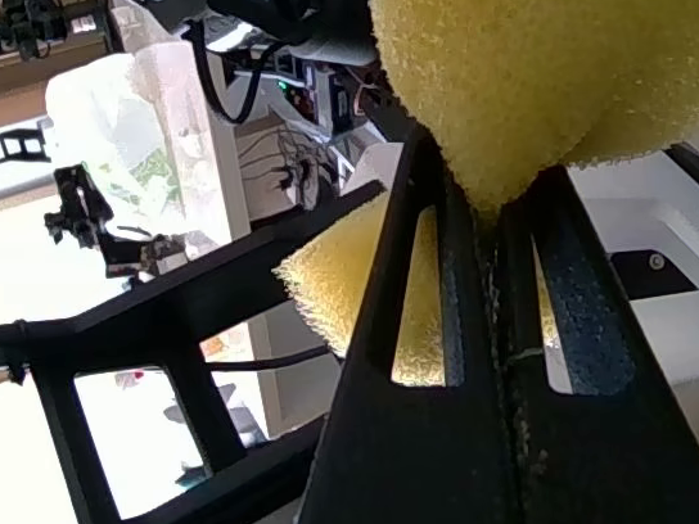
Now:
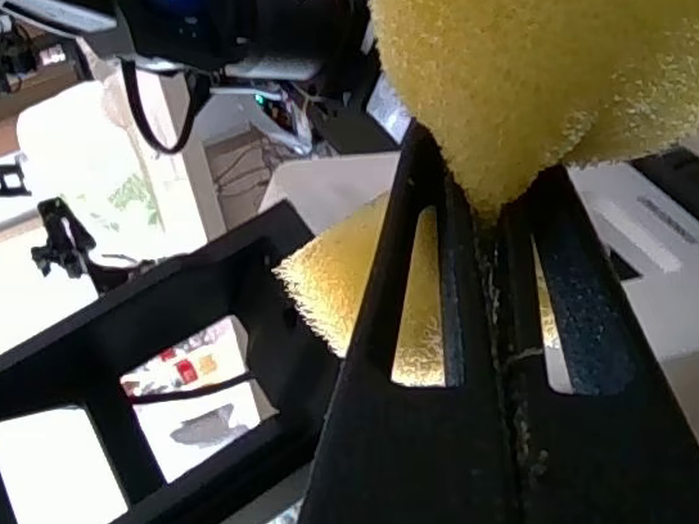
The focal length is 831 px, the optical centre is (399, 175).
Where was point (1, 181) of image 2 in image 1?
[22, 145]
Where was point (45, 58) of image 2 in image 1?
[76, 27]
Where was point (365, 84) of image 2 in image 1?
hidden
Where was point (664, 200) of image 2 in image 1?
out of view
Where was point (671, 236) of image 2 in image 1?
out of view
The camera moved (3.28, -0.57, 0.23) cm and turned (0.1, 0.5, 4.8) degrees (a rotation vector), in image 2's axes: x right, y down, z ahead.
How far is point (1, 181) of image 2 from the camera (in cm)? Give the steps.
Match in image 1: (22, 145)
Lens distortion: small
Corrected for the turn = (22, 145) rotated by (-0.1, -0.5, -4.8) degrees = (12, 178)
Parallax in x = 12 - 1 = 11 px
Pixels from centre = 12 - 399 = -387 px
Depth = (focal length * move right - pixels from centre * move ahead) / parallax = (831 * 3.28 - (-387) * 0.23) / 11 = (2725.68 - (-89.01)) / 11 = 2814.69 / 11 = 255.9 cm
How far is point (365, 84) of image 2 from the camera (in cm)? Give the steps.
Match in image 1: hidden, so can't triangulate
Estimated depth ≈ 64.4 cm
